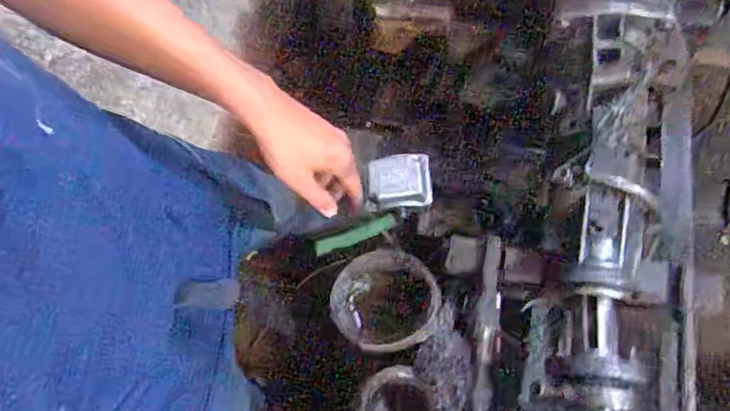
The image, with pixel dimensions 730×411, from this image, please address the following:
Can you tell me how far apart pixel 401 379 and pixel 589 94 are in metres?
0.37

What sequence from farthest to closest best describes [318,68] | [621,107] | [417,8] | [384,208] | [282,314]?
1. [318,68]
2. [417,8]
3. [384,208]
4. [282,314]
5. [621,107]

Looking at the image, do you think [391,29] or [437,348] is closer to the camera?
[437,348]

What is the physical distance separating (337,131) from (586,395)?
334 millimetres

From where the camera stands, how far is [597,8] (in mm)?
601

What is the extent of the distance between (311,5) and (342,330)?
0.55 metres

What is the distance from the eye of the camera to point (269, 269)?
25.73 inches

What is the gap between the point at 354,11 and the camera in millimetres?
888

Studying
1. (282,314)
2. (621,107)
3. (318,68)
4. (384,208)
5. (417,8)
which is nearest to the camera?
(621,107)

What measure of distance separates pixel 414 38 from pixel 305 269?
40.9cm

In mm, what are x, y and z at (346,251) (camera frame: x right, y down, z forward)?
(-23, 58, 700)

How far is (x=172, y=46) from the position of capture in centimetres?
41.6

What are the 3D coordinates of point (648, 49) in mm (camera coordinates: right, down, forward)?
(310, -171, 605)

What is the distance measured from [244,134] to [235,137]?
13 millimetres

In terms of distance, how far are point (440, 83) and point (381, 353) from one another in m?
0.44

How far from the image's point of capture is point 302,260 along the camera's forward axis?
26.91 inches

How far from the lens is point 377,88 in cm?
90.7

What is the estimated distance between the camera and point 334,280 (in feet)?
2.16

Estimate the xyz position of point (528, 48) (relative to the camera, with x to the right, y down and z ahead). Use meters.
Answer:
(0.213, -0.205, 0.720)

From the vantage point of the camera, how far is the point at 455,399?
59.9cm

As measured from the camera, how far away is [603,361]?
0.51 meters

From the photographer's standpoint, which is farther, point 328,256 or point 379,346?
point 328,256

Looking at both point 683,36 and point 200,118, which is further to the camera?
point 200,118
